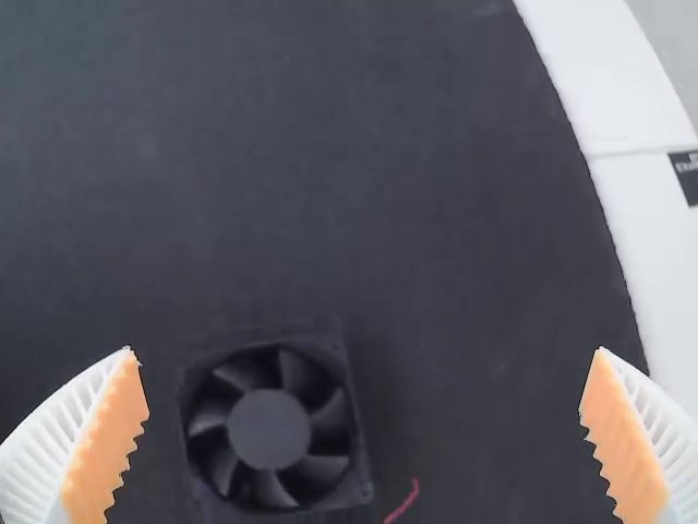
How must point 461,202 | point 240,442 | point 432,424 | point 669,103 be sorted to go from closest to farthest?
point 240,442, point 432,424, point 461,202, point 669,103

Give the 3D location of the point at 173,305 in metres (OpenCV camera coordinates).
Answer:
(-0.107, 0.017, 0.339)

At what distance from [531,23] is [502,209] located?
17.5 centimetres

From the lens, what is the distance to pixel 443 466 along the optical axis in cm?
31.7

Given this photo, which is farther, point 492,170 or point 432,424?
point 492,170

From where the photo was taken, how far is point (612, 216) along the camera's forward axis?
0.369 m

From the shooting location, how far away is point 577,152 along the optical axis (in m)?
0.383

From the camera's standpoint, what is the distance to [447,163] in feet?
1.230

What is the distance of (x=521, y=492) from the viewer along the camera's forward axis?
1.025 ft

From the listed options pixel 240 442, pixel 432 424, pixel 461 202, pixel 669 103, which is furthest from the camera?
pixel 669 103

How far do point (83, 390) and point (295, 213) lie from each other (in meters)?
0.260

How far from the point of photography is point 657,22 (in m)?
0.414

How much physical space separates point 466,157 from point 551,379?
0.492 feet

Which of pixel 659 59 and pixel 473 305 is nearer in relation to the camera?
pixel 473 305

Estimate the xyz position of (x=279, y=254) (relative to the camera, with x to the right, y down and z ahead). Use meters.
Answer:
(-0.045, -0.012, 0.351)

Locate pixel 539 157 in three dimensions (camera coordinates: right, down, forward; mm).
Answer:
(121, -79, 380)

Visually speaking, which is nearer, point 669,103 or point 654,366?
point 654,366

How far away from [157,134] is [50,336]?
152 millimetres

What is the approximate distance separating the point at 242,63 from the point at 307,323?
0.193m

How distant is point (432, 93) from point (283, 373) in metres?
0.215

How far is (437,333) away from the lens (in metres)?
0.340

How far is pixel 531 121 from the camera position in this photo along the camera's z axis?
0.389m

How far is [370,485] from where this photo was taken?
30.7 cm
